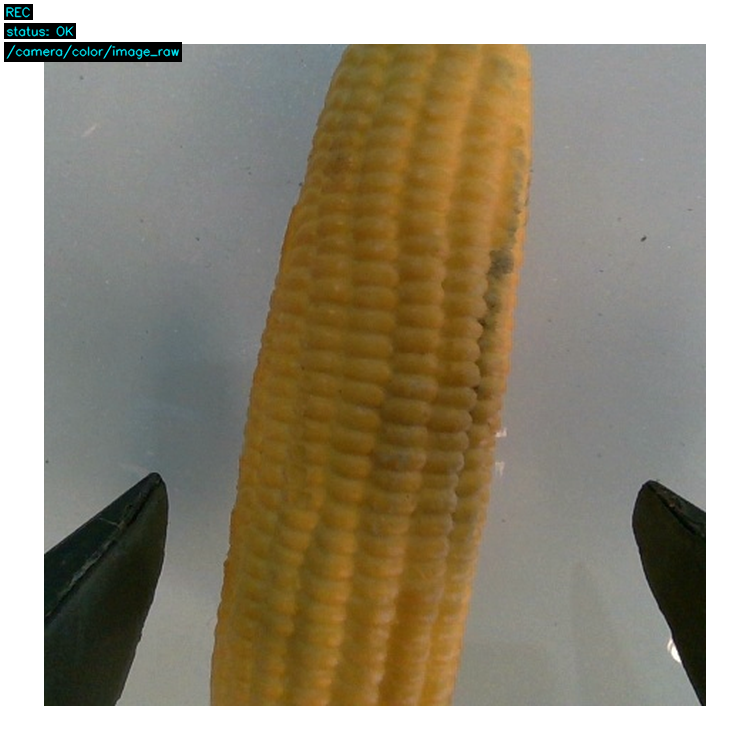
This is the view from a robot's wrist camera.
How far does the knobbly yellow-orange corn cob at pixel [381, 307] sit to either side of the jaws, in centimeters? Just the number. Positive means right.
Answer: -0.3
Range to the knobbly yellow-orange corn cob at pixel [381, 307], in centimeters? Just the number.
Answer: 8.9
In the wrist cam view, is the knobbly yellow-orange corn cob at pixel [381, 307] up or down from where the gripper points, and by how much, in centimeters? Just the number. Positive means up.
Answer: 3.4
